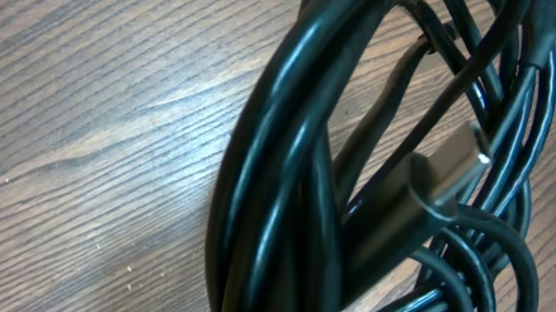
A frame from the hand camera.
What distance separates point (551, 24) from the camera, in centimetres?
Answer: 11.1 centimetres.
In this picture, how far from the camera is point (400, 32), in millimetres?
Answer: 310 millimetres.
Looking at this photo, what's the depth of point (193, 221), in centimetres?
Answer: 25.7 centimetres.
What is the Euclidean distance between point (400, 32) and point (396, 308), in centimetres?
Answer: 25.0 centimetres.
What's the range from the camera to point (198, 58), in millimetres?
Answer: 274 millimetres.
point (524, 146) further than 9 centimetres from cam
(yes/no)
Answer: Yes.
